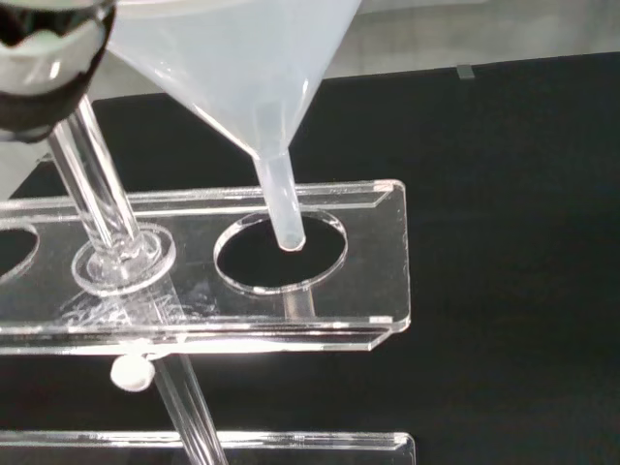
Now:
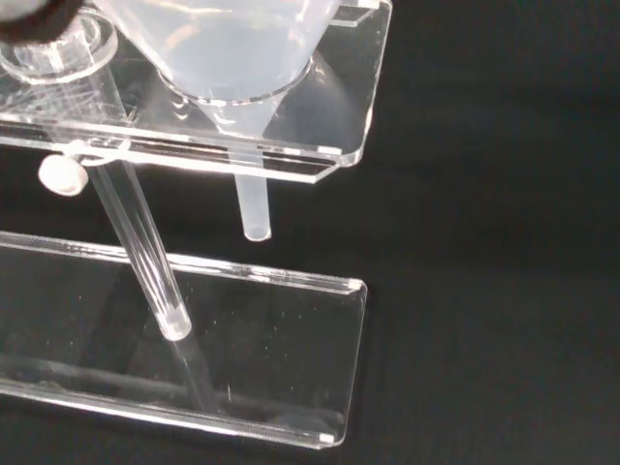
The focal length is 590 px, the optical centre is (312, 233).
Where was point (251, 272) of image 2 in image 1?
[295, 440]
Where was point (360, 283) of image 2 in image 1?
[406, 436]
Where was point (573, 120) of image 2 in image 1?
[572, 247]
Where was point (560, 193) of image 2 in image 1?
[578, 317]
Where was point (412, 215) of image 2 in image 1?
[442, 358]
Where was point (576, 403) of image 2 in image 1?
out of view
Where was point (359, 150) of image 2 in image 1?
[408, 315]
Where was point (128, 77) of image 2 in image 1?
[193, 278]
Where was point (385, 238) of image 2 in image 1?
[420, 386]
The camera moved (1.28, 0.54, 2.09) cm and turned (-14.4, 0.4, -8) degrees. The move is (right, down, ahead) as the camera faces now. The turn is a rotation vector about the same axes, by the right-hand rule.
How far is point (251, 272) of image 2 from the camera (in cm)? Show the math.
In image 1: (295, 440)
Lens distortion: small
With the camera's turn undone = (295, 440) rotated by (14.4, -0.4, 8) degrees = (275, 280)
Parallax in x = 275 - 251 = 24 px
Pixels from centre = 275 - 312 = -37 px
Depth = (focal length * move right - pixels from centre * move ahead) / parallax = (590 * 1.28 - (-37) * 2.09) / 24 = (755.2 - (-77.33)) / 24 = 832.53 / 24 = 34.7 cm
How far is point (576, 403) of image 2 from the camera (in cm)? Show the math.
In image 1: out of view, so can't triangulate
Depth by eye: about 30.3 cm
